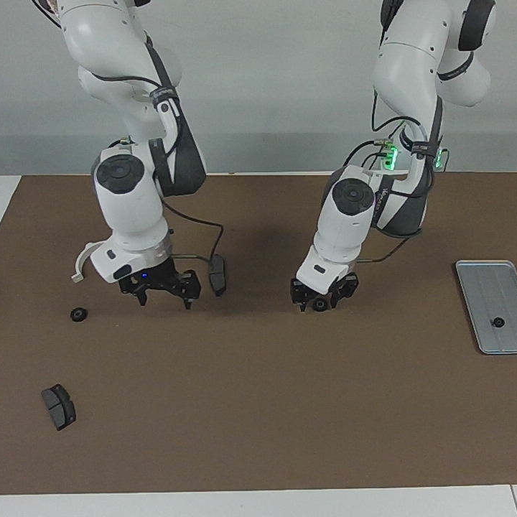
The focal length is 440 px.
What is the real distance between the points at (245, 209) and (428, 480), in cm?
74.7
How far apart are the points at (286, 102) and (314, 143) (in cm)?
25.0
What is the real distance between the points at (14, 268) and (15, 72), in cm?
98.2
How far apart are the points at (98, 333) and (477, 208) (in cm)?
98.1
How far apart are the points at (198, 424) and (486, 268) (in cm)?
74.3
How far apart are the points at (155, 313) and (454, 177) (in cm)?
87.7
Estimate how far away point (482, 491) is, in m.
0.781
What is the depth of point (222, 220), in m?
1.143
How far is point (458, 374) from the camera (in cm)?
90.9
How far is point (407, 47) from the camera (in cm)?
74.5
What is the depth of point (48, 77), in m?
1.656
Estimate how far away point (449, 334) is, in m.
0.963
